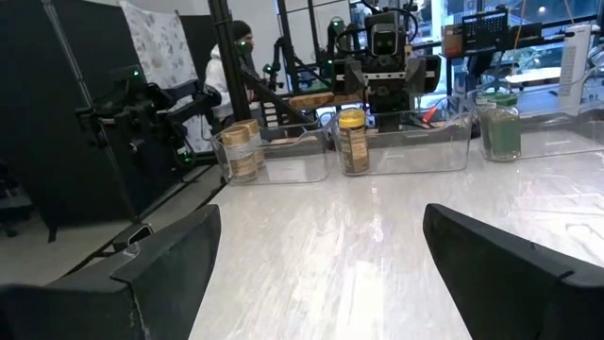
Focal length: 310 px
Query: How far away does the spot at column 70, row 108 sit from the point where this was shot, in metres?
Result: 2.030 m
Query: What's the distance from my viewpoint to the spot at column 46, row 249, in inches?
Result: 88.0 in
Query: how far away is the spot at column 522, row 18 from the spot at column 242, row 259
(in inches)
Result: 137.8 in
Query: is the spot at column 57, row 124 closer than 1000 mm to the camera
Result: No
